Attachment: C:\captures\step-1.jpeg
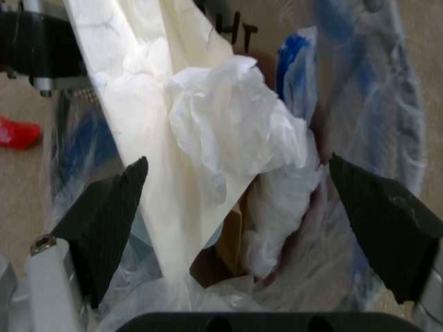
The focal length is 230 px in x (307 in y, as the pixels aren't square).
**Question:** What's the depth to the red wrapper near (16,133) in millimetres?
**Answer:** 508 mm

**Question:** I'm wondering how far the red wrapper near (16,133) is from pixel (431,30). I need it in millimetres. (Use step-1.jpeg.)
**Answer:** 1230 mm

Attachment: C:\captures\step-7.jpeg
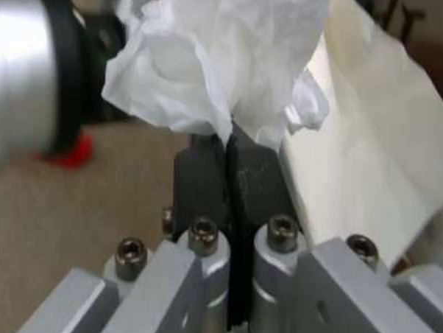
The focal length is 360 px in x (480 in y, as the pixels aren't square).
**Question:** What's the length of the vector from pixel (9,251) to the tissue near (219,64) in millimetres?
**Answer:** 657 mm

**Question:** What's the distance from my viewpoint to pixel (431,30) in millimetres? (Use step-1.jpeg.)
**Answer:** 761 mm

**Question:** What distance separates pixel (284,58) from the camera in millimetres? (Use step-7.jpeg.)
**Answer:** 139 mm

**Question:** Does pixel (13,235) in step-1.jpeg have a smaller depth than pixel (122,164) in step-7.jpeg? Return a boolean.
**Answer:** true

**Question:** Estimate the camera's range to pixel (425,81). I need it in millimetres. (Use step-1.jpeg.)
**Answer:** 687 mm

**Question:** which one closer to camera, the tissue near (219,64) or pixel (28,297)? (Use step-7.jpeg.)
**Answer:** the tissue near (219,64)

